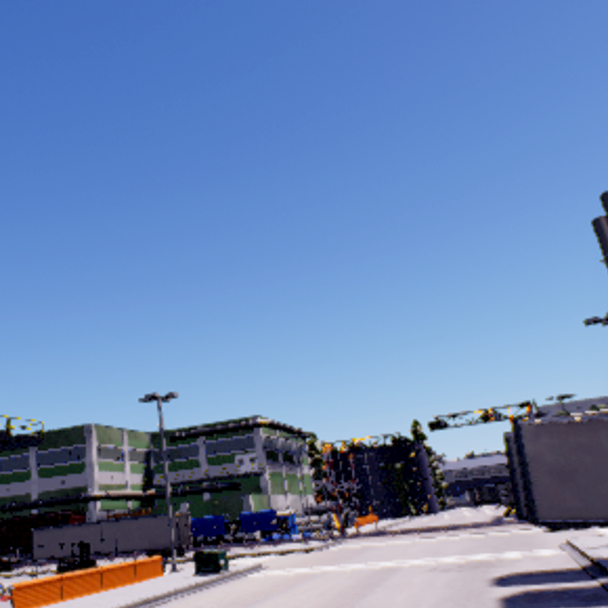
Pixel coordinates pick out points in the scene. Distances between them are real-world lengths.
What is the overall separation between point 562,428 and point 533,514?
98.0 inches

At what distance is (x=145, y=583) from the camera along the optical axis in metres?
32.2

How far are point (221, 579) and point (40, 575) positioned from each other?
29.2m

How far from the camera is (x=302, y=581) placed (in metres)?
29.6

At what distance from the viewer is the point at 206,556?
113 ft

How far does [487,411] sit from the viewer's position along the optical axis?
59814 millimetres

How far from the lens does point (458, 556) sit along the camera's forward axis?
116ft

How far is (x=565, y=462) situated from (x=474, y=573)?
29.0 ft

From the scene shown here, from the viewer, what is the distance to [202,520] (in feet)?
237

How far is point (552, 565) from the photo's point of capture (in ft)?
91.2

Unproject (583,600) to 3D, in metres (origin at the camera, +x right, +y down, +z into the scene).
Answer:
(6.56, 7.28, 18.85)

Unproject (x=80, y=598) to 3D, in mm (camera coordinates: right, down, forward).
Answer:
(-9645, 12463, 27743)

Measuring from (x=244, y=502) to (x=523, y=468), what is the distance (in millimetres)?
63597

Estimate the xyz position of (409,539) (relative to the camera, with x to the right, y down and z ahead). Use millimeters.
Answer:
(7120, 17632, 54291)

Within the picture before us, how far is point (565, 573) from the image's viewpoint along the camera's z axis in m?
24.9

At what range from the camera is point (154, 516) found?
57.6 meters
